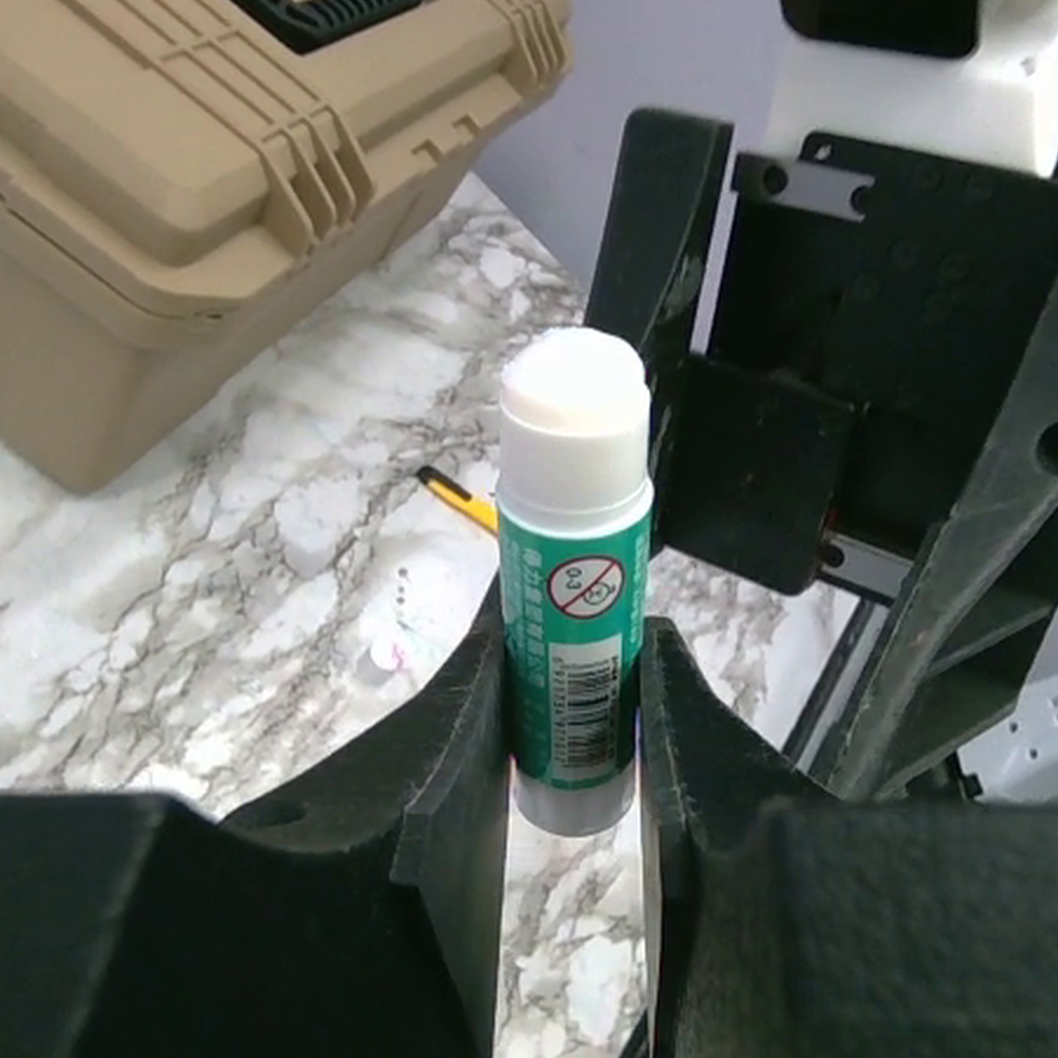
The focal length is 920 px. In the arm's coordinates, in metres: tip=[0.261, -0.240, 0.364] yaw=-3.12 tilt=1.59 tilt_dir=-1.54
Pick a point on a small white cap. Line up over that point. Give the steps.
Small white cap: pixel (573, 430)
Spot straight below the gripper: (132, 1042)
Offset right in the picture: about -0.028 m (as if seen from straight overhead; perspective puts the point's pixel right of the landing spot)
Offset up in the picture: about -0.009 m (as if seen from straight overhead; perspective puts the point's pixel above the landing spot)
Picture right, in the arm's axes = (cos(yaw), sin(yaw)) = (cos(-3.12), sin(-3.12)) = (-1.000, -0.022)
Picture up, in the arm's axes = (-sin(yaw), cos(yaw)) = (0.022, -1.000)
Move = offset right * picture right + offset up * picture up = -0.028 * (-1.000, -0.022) + (-0.009) * (0.022, -1.000) = (0.028, 0.010) m
Target = tip + move = (0.261, -0.240) + (0.028, 0.010) = (0.289, -0.230) m
Distance to move = sqrt(0.028^2 + 0.010^2) = 0.030 m
Lined up to begin with (within 0.02 m)? 0.030 >= 0.02, so no
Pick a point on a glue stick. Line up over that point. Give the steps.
Glue stick: pixel (573, 482)
Spot straight below the gripper: (132, 1042)
Offset right in the picture: about -0.024 m (as if seen from straight overhead; perspective puts the point's pixel right of the landing spot)
Offset up in the picture: about -0.010 m (as if seen from straight overhead; perspective puts the point's pixel above the landing spot)
Picture right, in the arm's axes = (cos(yaw), sin(yaw)) = (cos(-3.12), sin(-3.12)) = (-1.000, -0.022)
Picture up, in the arm's axes = (-sin(yaw), cos(yaw)) = (0.022, -1.000)
Move = offset right * picture right + offset up * picture up = -0.024 * (-1.000, -0.022) + (-0.010) * (0.022, -1.000) = (0.024, 0.011) m
Target = tip + move = (0.261, -0.240) + (0.024, 0.011) = (0.285, -0.229) m
Distance to move = sqrt(0.024^2 + 0.011^2) = 0.026 m
Lined up to begin with (within 0.02 m)? 0.026 >= 0.02, so no
